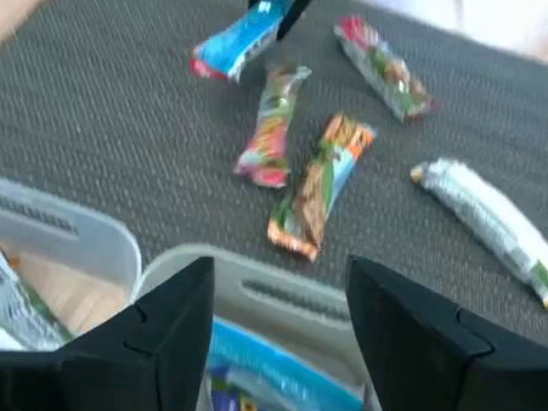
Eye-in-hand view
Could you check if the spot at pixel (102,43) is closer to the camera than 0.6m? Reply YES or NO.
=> YES
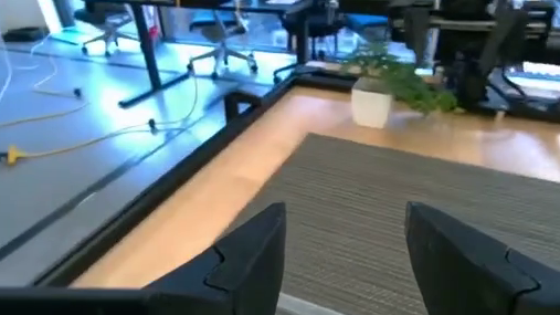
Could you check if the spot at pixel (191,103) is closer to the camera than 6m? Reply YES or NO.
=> YES
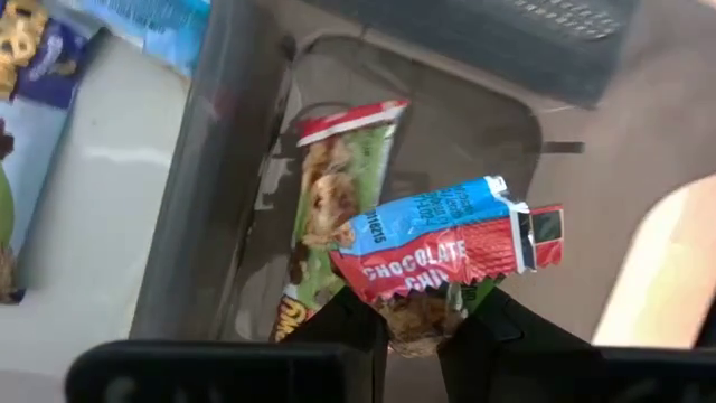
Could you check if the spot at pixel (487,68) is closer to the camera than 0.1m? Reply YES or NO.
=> NO
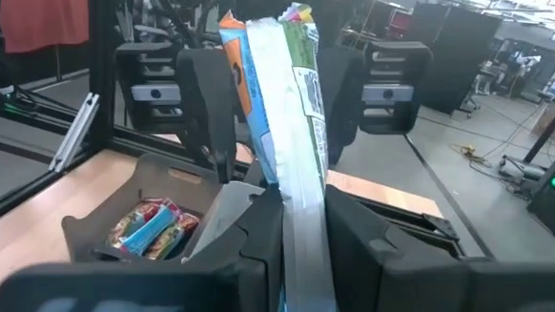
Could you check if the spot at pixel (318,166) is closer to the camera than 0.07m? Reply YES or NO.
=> NO
